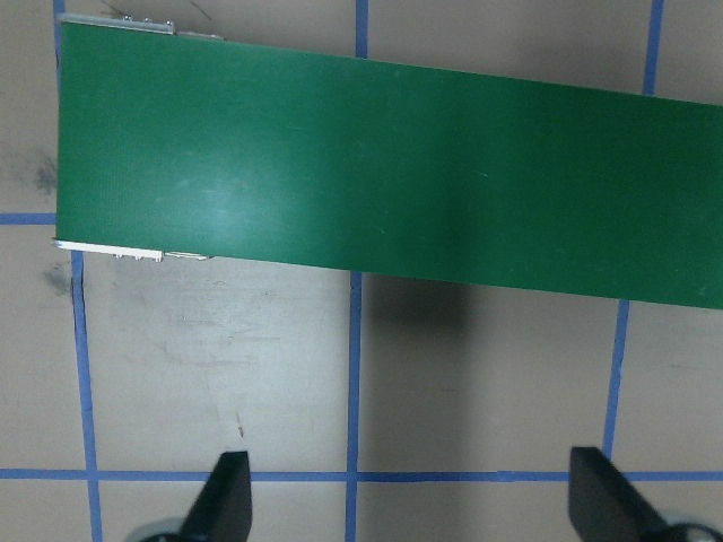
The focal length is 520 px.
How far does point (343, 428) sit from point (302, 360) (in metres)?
0.076

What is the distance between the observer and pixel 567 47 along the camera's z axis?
43.2cm

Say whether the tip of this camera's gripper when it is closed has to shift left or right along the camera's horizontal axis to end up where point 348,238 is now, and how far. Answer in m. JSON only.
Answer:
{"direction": "left", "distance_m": 0.025}

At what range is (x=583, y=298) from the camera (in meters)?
0.468

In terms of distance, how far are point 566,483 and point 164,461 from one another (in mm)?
380

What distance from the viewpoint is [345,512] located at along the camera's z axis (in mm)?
498

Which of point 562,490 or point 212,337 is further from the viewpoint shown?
point 562,490

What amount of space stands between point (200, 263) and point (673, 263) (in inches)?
14.99

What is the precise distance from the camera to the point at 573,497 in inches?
5.64

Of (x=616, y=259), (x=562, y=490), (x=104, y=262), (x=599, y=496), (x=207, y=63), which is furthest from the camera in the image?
(x=562, y=490)

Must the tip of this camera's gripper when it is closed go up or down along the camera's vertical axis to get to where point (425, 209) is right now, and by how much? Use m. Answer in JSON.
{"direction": "up", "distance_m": 0.103}

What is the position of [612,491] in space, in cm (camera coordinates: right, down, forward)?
(5.7, 5.1, 12.0)

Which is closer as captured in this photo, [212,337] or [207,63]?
[207,63]

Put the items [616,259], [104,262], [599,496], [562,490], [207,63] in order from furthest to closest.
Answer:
1. [562,490]
2. [104,262]
3. [616,259]
4. [207,63]
5. [599,496]

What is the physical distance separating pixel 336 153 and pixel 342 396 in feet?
0.740

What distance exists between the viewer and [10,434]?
47.6 cm

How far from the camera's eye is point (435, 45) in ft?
1.408

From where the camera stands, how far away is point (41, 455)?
481mm

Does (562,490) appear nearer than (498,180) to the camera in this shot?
No

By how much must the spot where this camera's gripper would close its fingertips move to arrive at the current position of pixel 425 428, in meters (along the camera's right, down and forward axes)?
(0.043, 0.089, 0.325)

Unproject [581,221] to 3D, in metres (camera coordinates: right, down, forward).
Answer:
(0.159, -0.036, 0.387)

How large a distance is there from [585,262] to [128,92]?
1.153 feet

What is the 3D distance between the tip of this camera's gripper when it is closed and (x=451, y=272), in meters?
0.239

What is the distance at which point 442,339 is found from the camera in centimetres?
47.1

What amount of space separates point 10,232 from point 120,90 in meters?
0.182

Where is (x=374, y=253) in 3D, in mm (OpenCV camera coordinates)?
(6, -12, 384)

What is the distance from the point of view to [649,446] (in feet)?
1.623
